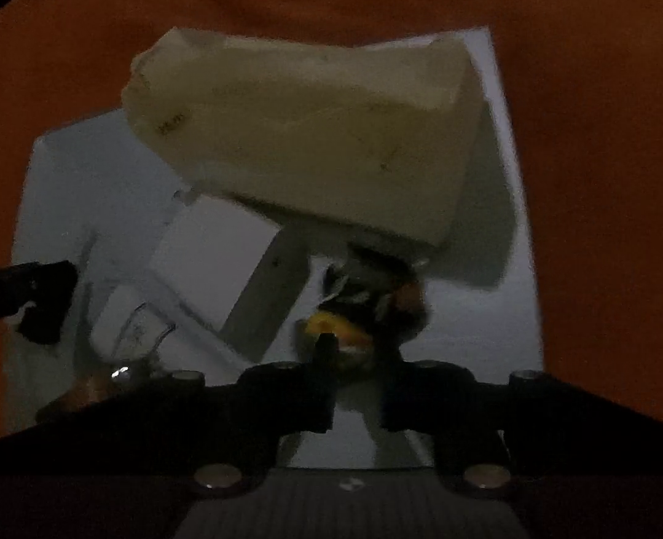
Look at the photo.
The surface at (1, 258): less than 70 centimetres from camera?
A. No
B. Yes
B
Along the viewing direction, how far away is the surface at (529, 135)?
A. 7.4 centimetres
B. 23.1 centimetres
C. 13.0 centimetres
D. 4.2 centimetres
B
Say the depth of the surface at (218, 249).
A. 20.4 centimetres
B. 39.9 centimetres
A
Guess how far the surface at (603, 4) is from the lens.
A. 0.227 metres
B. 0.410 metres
A
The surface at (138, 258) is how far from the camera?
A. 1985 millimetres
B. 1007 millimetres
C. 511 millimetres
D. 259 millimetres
D
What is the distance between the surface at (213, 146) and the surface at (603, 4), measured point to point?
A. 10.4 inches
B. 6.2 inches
A
